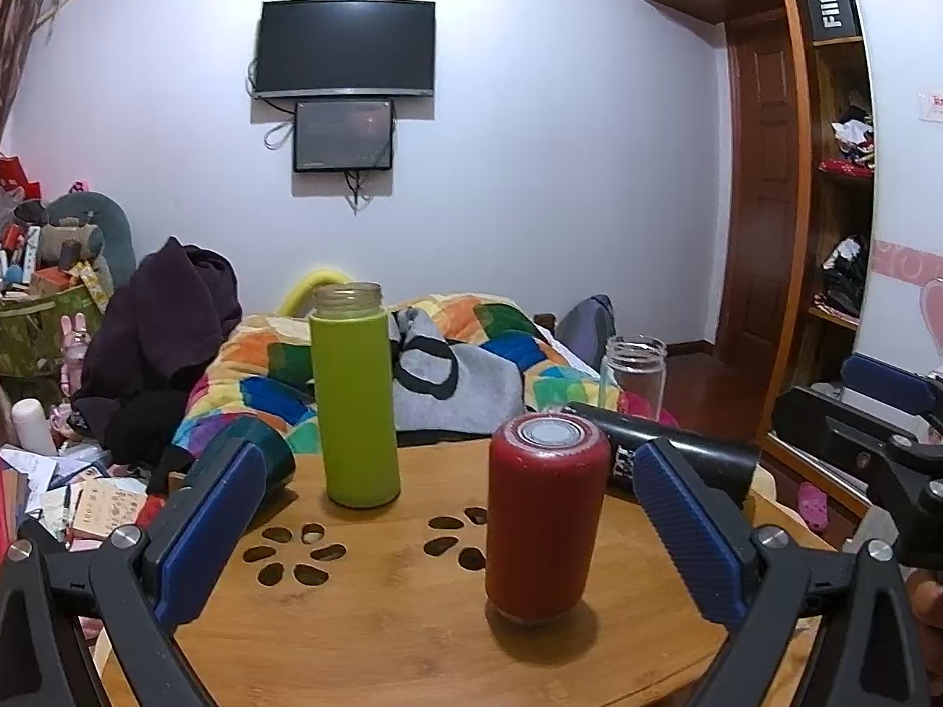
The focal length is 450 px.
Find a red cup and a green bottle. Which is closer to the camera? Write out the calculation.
Red cup: pixel (546, 517), depth ≈ 18.8 cm
Green bottle: pixel (355, 398), depth ≈ 32.6 cm
Depths: 18.8 < 32.6
Closer: red cup
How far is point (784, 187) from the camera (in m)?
1.754
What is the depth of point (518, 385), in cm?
66.7
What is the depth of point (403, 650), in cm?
20.0
